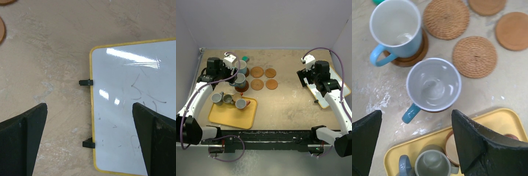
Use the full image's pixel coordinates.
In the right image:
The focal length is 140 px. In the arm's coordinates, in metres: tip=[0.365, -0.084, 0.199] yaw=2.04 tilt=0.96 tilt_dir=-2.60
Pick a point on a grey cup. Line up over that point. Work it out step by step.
Grey cup: pixel (433, 163)
Where the gripper would land: (422, 111)
Offset right in the picture ≈ 0.015 m
Offset up in the picture ≈ -0.113 m
Picture right, in the arm's axes = (cos(yaw), sin(yaw)) = (cos(2.04), sin(2.04)) = (-0.452, 0.892)
Picture up, in the arm's axes = (-sin(yaw), cos(yaw)) = (-0.892, -0.452)
Move = offset right · picture right + offset up · picture up = 0.015 · (-0.452, 0.892) + (-0.113) · (-0.892, -0.452) = (0.094, 0.064) m
Target = tip + move = (0.365, -0.084) + (0.094, 0.064) = (0.459, -0.020) m
Distance to move = √(0.094² + 0.064²) = 0.114 m
Lined up already (within 0.02 m)? 0.114 ≥ 0.02, so no
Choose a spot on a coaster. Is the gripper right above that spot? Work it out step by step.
Coaster: pixel (415, 56)
Where the gripper would land: (422, 111)
Offset right in the picture ≈ -0.026 m
Offset up in the picture ≈ 0.122 m
Picture right, in the arm's axes = (cos(yaw), sin(yaw)) = (cos(2.04), sin(2.04)) = (-0.452, 0.892)
Picture up, in the arm's axes = (-sin(yaw), cos(yaw)) = (-0.892, -0.452)
Move = offset right · picture right + offset up · picture up = -0.026 · (-0.452, 0.892) + 0.122 · (-0.892, -0.452) = (-0.097, -0.078) m
Target = tip + move = (0.365, -0.084) + (-0.097, -0.078) = (0.268, -0.162) m
Distance to move = √((-0.097)² + (-0.078)²) = 0.124 m
Lined up (within 0.02 m)? 0.124 ≥ 0.02, so no
